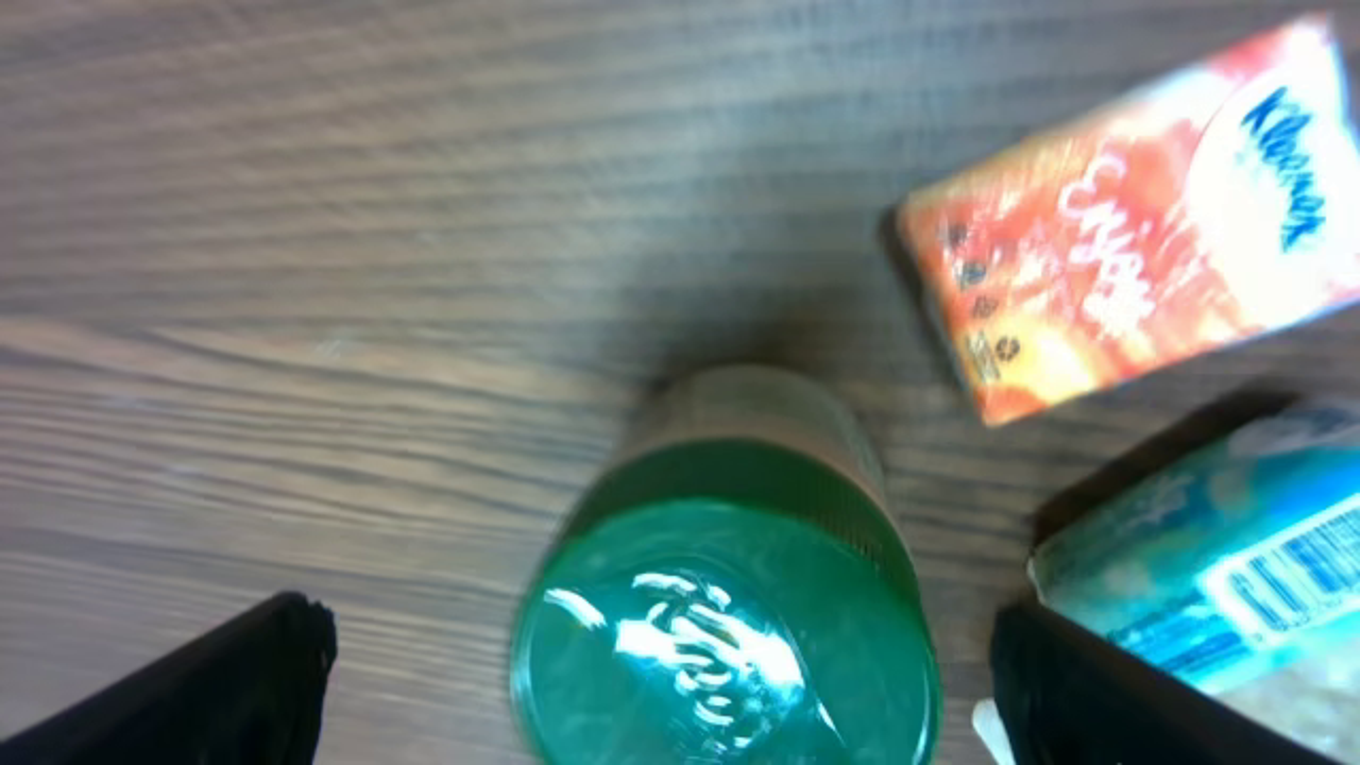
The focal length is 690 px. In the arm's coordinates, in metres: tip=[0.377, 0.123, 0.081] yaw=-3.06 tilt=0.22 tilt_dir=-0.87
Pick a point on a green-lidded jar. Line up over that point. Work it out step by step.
Green-lidded jar: pixel (719, 647)
Where the gripper would land: (676, 615)
Error right in the picture ≈ 0.007 m
Error up in the picture ≈ -0.005 m
Picture right, in the arm's axes = (cos(yaw), sin(yaw)) = (cos(-3.06), sin(-3.06)) = (-0.997, -0.082)
Picture up, in the arm's axes = (-sin(yaw), cos(yaw)) = (0.082, -0.997)
Move = error right * picture right + error up * picture up = 0.007 * (-0.997, -0.082) + (-0.005) * (0.082, -0.997) = (-0.007, 0.004) m
Target = tip + move = (0.377, 0.123) + (-0.007, 0.004) = (0.370, 0.127) m
Distance to move = sqrt((-0.007)^2 + 0.004^2) = 0.008 m
Already lined up (within 0.02 m)? 0.008 < 0.02, so yes
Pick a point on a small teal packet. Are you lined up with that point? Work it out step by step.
Small teal packet: pixel (1205, 570)
Where the gripper would land: (676, 615)
Error right in the picture ≈ 0.092 m
Error up in the picture ≈ -0.007 m (as if seen from straight overhead; perspective puts the point's pixel above the landing spot)
Picture right, in the arm's axes = (cos(yaw), sin(yaw)) = (cos(-3.06), sin(-3.06)) = (-0.997, -0.082)
Picture up, in the arm's axes = (-sin(yaw), cos(yaw)) = (0.082, -0.997)
Move = error right * picture right + error up * picture up = 0.092 * (-0.997, -0.082) + (-0.007) * (0.082, -0.997) = (-0.092, -0.001) m
Target = tip + move = (0.377, 0.123) + (-0.092, -0.001) = (0.285, 0.122) m
Distance to move = sqrt((-0.092)^2 + (-0.001)^2) = 0.092 m
Lined up (within 0.02 m)? 0.092 >= 0.02, so no
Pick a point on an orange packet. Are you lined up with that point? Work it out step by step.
Orange packet: pixel (1144, 236)
Where the gripper would land: (676, 615)
Error right in the picture ≈ 0.081 m
Error up in the picture ≈ 0.052 m
Picture right, in the arm's axes = (cos(yaw), sin(yaw)) = (cos(-3.06), sin(-3.06)) = (-0.997, -0.082)
Picture up, in the arm's axes = (-sin(yaw), cos(yaw)) = (0.082, -0.997)
Move = error right * picture right + error up * picture up = 0.081 * (-0.997, -0.082) + 0.052 * (0.082, -0.997) = (-0.076, -0.058) m
Target = tip + move = (0.377, 0.123) + (-0.076, -0.058) = (0.301, 0.065) m
Distance to move = sqrt((-0.076)^2 + (-0.058)^2) = 0.096 m
Lined up (within 0.02 m)? 0.096 >= 0.02, so no
